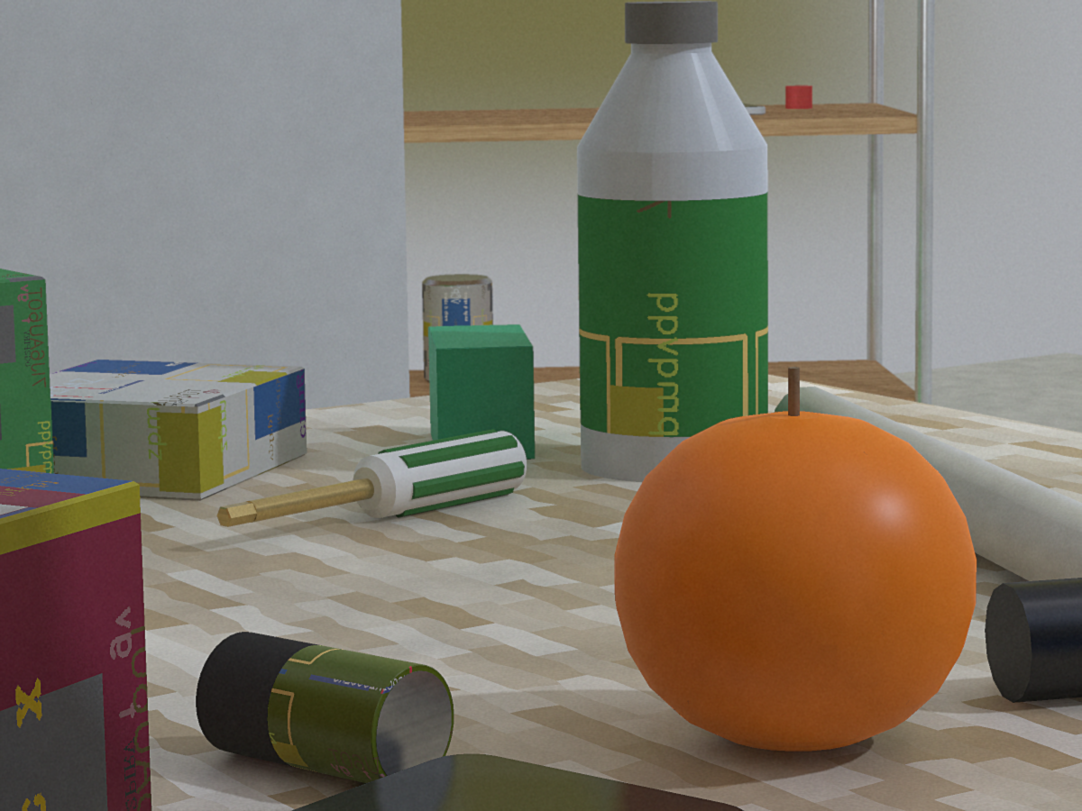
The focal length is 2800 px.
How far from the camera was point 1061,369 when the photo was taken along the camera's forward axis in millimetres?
6877

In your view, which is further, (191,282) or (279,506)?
(191,282)

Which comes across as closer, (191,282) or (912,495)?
(912,495)

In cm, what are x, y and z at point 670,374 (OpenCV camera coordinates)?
(4.1, -1.0, 89.3)

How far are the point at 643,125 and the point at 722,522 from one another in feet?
1.116

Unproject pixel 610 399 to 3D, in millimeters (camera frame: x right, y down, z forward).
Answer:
(23, -2, 903)

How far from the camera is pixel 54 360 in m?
1.285

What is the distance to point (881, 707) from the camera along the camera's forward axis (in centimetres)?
57.3

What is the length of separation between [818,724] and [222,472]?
0.362 m

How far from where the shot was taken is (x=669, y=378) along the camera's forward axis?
894mm

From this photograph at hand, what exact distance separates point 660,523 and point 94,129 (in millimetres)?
757

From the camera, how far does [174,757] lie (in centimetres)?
59.7

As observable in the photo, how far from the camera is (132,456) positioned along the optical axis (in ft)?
2.904

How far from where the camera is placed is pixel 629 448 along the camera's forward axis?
901 mm

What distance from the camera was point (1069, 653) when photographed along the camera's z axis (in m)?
0.620

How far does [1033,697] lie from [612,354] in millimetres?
299

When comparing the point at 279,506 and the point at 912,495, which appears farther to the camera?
the point at 279,506
